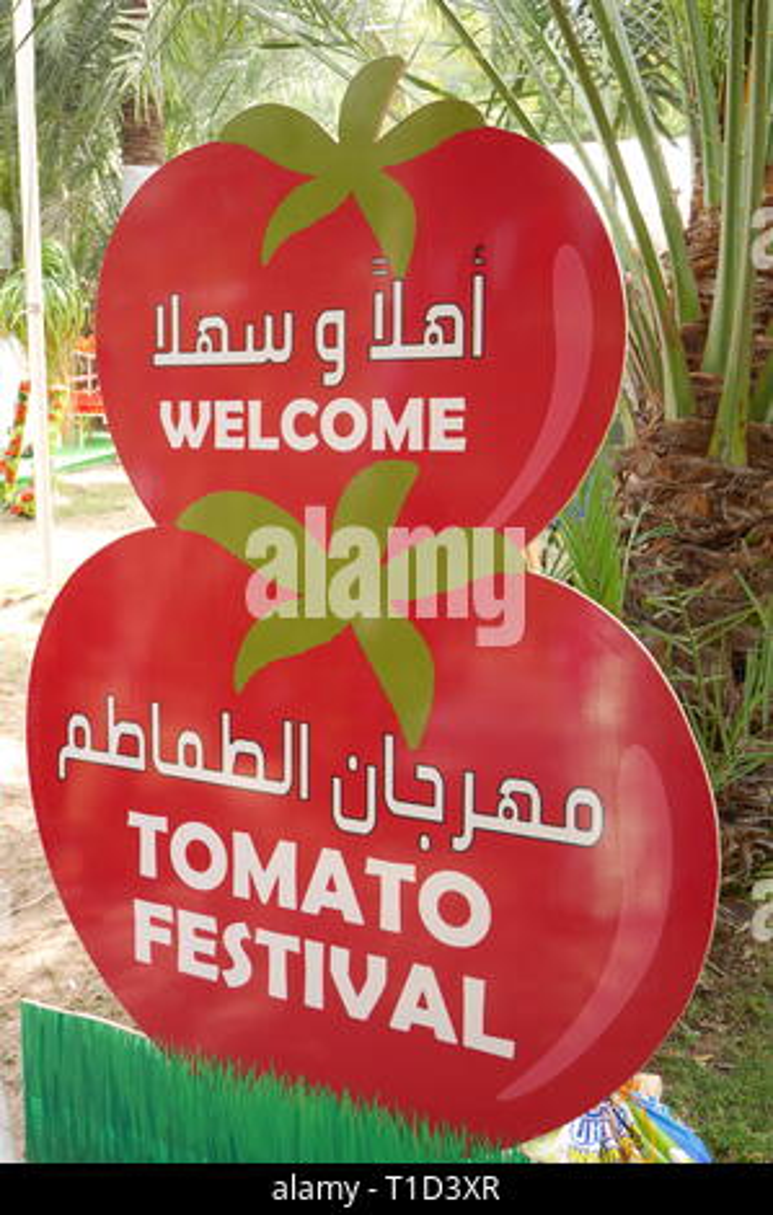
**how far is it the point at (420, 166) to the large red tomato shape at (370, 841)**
0.77 meters

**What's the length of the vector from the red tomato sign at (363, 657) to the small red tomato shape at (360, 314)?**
0.39 meters

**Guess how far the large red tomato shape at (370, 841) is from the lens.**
2.25 meters

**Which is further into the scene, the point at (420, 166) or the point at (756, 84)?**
the point at (756, 84)

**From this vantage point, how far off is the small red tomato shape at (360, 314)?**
2.19 meters

